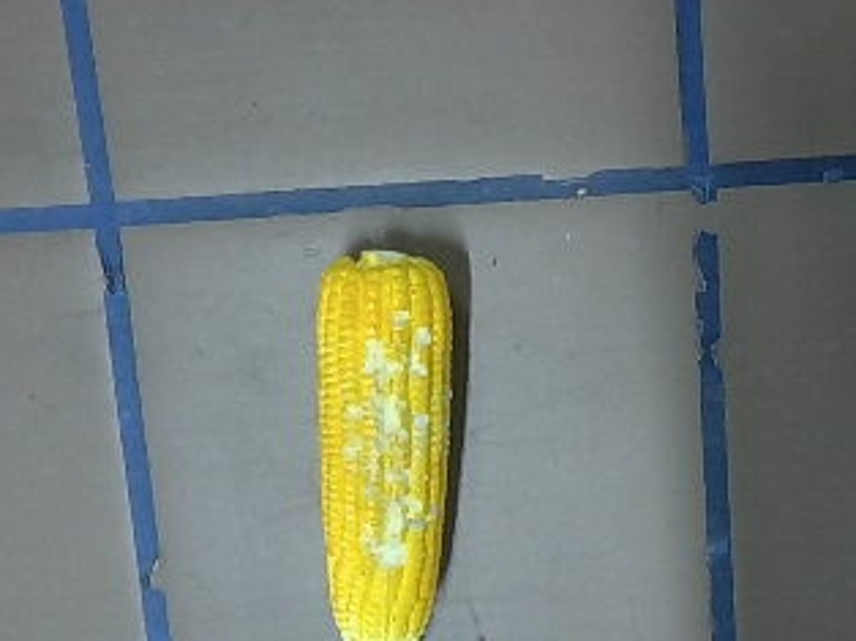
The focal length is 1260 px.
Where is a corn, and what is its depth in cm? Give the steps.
Position in the image: (385, 301)
Edge pixels: (323, 477), (445, 477)
Apparent span = 445 - 323 = 122 px
Actual span ≈ 4.7 cm
Distance = focal length * actual span / apparent span = 1260 * 4.7 / 122 = 48.5 cm
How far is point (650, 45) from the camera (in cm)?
49.3
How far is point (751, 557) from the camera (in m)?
0.531
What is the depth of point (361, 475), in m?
0.478
